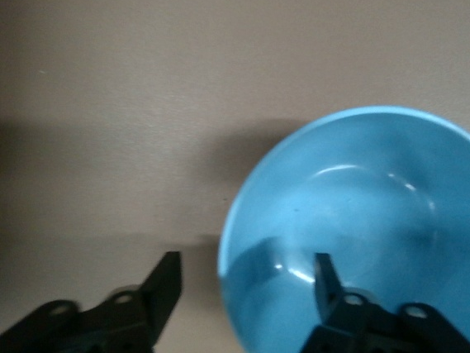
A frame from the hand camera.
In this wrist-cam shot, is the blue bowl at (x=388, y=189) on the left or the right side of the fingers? right
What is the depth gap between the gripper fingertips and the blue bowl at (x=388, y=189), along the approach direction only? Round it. about 0.02 m
